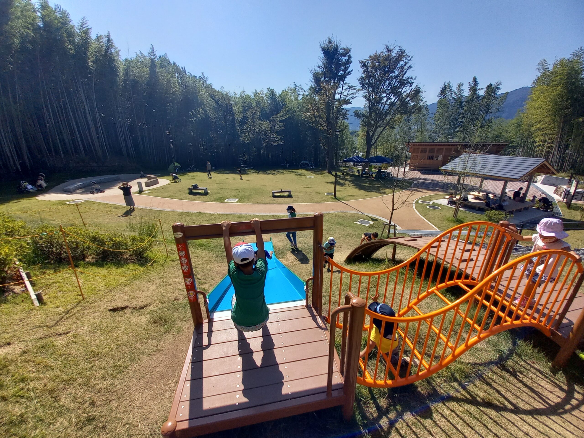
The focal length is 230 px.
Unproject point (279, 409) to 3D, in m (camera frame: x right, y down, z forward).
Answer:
(-0.13, 2.00, 2.42)

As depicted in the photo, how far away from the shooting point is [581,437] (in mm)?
2539

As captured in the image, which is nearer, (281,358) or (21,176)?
(281,358)

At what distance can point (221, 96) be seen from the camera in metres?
36.0

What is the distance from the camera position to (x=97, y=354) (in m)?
3.62

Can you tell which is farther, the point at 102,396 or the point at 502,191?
the point at 502,191

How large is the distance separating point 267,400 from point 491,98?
233 feet

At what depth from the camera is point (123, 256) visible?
21.9 ft

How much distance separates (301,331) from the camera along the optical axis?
343 centimetres

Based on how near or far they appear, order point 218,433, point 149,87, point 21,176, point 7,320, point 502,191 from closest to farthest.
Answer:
1. point 218,433
2. point 7,320
3. point 502,191
4. point 21,176
5. point 149,87

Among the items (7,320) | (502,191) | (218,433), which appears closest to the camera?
(218,433)

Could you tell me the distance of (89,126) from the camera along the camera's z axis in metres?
25.0

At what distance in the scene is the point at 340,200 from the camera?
18.2 m

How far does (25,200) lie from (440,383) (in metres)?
21.5

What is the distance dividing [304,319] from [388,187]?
76.2 feet

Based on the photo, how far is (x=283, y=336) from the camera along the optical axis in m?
3.35

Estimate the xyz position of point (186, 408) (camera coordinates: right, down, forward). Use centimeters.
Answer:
(-113, 202, 245)

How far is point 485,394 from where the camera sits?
305 cm

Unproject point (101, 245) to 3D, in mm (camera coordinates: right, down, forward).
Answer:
(-5380, 743, 6492)

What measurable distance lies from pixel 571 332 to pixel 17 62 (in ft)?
105

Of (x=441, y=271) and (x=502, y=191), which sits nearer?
(x=441, y=271)

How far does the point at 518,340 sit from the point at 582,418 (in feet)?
3.91

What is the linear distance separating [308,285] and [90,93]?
32.7 m
